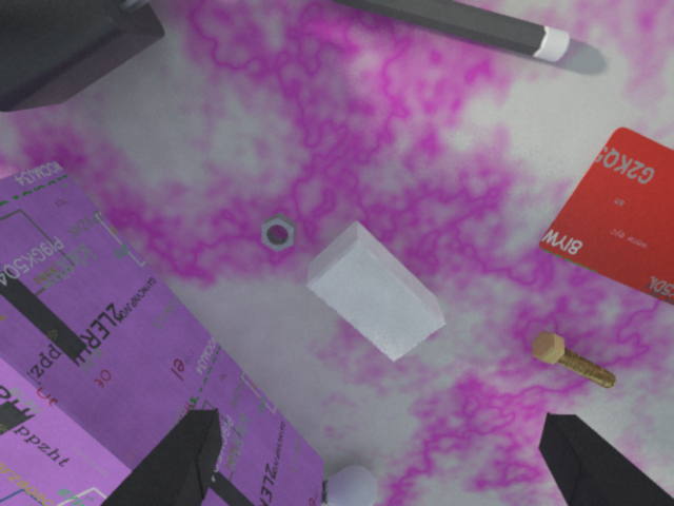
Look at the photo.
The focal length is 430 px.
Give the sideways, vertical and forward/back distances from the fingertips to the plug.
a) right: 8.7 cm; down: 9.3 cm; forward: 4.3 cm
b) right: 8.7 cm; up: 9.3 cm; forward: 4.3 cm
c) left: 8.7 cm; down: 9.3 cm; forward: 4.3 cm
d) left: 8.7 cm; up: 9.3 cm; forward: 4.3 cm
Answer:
d
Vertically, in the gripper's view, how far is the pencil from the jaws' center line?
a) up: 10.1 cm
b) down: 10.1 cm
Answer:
a
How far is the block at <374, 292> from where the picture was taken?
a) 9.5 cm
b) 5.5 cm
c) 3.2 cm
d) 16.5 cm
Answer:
d
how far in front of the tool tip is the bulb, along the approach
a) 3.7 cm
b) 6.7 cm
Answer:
b
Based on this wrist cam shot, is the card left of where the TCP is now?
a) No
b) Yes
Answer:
a
